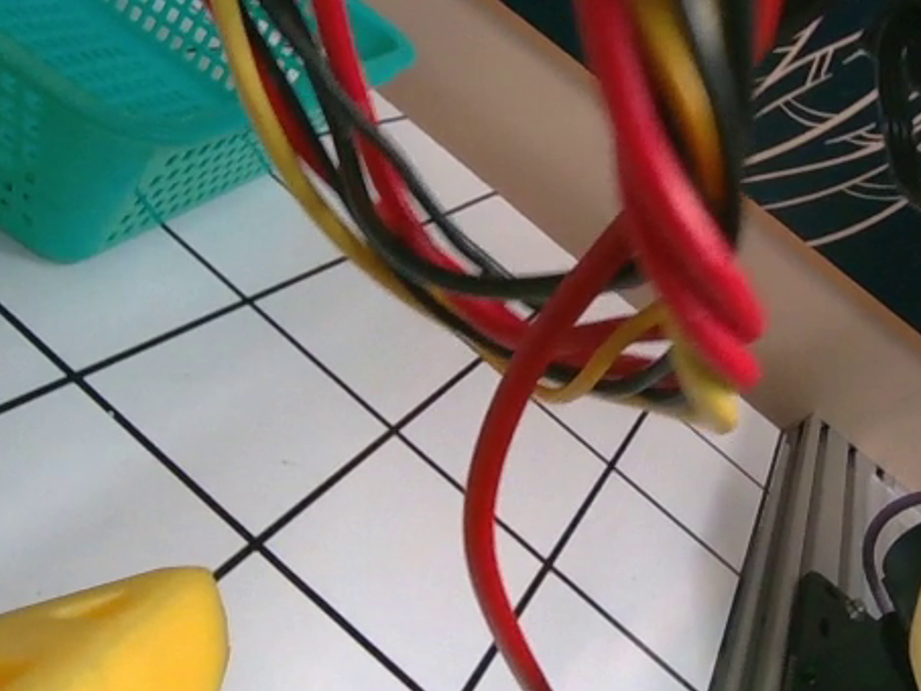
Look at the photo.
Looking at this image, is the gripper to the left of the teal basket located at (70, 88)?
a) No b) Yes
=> a) No
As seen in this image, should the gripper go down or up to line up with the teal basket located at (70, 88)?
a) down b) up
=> b) up
